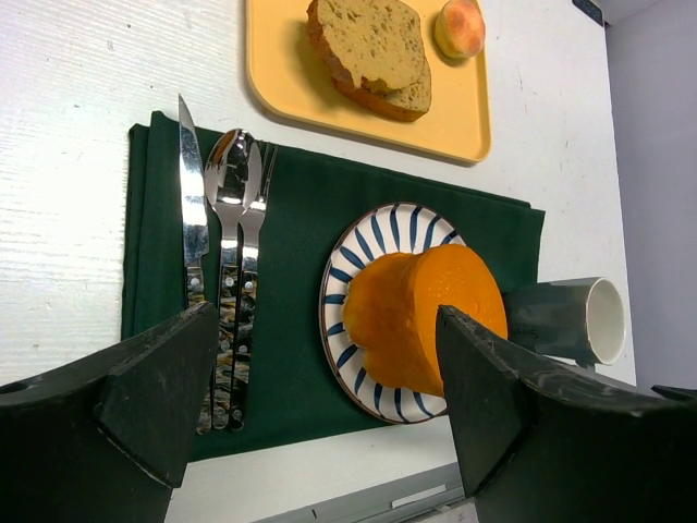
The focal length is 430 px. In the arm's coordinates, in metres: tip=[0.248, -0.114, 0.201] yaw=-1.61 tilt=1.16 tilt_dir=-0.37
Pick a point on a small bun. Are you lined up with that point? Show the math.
Small bun: pixel (461, 29)
Where the gripper would land if lowered straight down: (175, 324)
Gap right in the image ~ 0.265 m
Gap up in the image ~ 0.322 m
Image right, in the arm's axes = (cos(yaw), sin(yaw)) = (cos(-1.61), sin(-1.61)) = (-0.039, -0.999)
Image up, in the arm's axes = (-sin(yaw), cos(yaw)) = (0.999, -0.039)
Move = gap right * image right + gap up * image up = 0.265 * (-0.039, -0.999) + 0.322 * (0.999, -0.039) = (0.311, -0.277) m
Target = tip + move = (0.248, -0.114) + (0.311, -0.277) = (0.559, -0.391) m
Length of the move = sqrt(0.311**2 + (-0.277)**2) = 0.416 m
Lined up (within 0.02 m)? 0.416 >= 0.02, so no
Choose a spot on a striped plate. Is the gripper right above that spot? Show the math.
Striped plate: pixel (398, 228)
Where the gripper would land if lowered straight down: (175, 324)
Gap right in the image ~ 0.192 m
Gap up in the image ~ 0.094 m
Image right, in the arm's axes = (cos(yaw), sin(yaw)) = (cos(-1.61), sin(-1.61)) = (-0.039, -0.999)
Image up, in the arm's axes = (-sin(yaw), cos(yaw)) = (0.999, -0.039)
Move = gap right * image right + gap up * image up = 0.192 * (-0.039, -0.999) + 0.094 * (0.999, -0.039) = (0.086, -0.195) m
Target = tip + move = (0.248, -0.114) + (0.086, -0.195) = (0.334, -0.309) m
Length of the move = sqrt(0.086**2 + (-0.195)**2) = 0.213 m
Lined up (within 0.02 m)? 0.213 >= 0.02, so no
